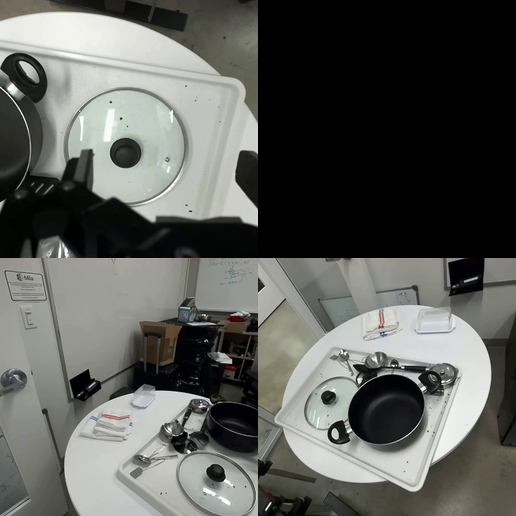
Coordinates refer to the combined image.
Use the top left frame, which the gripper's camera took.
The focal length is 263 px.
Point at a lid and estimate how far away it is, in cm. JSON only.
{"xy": [124, 114], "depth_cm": 52.3}
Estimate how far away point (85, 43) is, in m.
0.500
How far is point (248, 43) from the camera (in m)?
1.171
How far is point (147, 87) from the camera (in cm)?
51.0
